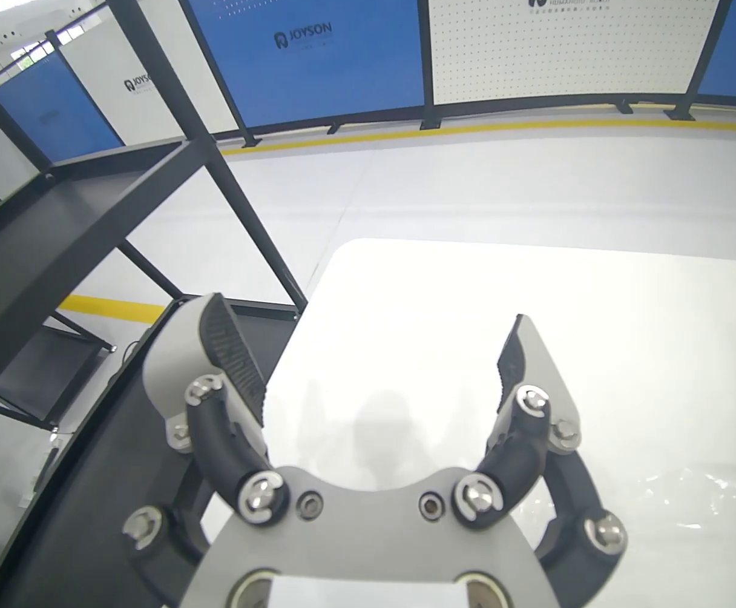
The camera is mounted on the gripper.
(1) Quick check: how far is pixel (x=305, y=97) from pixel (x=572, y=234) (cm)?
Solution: approx 188.5 cm
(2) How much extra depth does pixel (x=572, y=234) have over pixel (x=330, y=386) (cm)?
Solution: About 86.9 cm further away.
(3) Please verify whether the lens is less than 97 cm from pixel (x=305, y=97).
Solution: no
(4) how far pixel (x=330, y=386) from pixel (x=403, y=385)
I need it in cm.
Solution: Around 5.6 cm, point to point.
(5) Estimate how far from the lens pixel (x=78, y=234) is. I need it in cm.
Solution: 22.9 cm from the camera.
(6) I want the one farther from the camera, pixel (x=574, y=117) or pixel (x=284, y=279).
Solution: That would be pixel (x=574, y=117).
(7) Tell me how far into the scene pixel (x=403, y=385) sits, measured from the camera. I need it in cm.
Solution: 21.3 cm.
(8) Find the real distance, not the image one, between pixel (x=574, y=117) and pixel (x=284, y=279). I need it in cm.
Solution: About 206.4 cm.
